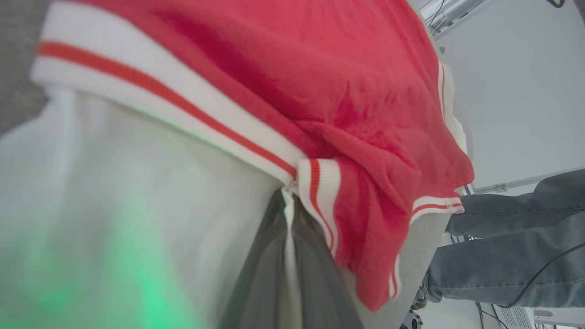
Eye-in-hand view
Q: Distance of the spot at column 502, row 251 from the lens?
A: roughly 57.4 cm
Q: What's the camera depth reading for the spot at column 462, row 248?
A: roughly 64.7 cm
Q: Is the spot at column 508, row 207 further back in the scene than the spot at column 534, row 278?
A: yep
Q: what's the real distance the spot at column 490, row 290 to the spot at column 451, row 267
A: roughly 10.1 cm
